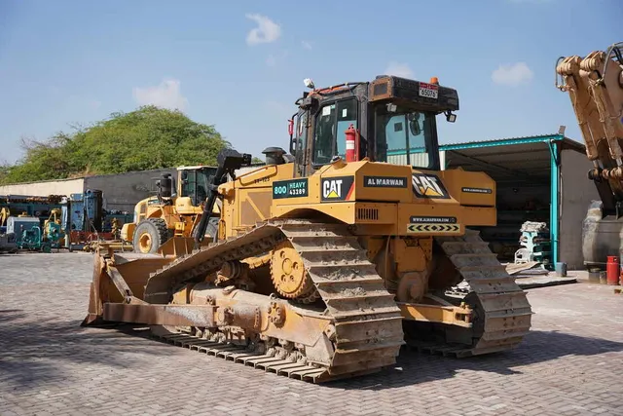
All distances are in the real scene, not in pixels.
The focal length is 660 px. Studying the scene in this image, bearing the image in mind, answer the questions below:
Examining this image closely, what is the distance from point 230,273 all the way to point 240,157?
2.04 m

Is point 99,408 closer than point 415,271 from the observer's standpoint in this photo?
Yes

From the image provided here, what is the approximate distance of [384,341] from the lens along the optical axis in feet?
22.0

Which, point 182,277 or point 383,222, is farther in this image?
point 182,277

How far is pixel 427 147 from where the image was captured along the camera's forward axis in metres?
8.72

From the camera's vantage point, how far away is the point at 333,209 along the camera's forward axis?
7324 millimetres

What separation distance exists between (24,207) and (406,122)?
30.6 metres

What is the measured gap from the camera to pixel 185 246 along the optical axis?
1127cm

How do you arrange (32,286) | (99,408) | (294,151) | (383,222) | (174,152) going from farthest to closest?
(174,152) > (32,286) > (294,151) > (383,222) > (99,408)

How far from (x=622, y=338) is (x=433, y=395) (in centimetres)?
470

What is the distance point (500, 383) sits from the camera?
22.8 ft

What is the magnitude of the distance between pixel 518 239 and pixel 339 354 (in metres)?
21.6

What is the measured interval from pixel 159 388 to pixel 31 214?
31.0 m

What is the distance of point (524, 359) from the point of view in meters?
8.11

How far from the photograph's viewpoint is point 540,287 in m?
17.1

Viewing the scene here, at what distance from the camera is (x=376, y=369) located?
7102mm

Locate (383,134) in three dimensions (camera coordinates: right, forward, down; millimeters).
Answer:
(885, 8133, -903)

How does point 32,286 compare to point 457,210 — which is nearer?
point 457,210

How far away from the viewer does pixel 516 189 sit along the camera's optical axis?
29.1 metres

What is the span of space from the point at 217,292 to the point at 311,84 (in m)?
3.05

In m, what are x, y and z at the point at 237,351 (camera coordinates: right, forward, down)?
(-0.93, 8.22, 1.79)

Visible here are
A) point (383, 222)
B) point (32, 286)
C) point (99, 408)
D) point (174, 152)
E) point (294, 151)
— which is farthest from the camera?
point (174, 152)

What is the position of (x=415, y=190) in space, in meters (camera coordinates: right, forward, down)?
(1.23, 7.82, -0.21)
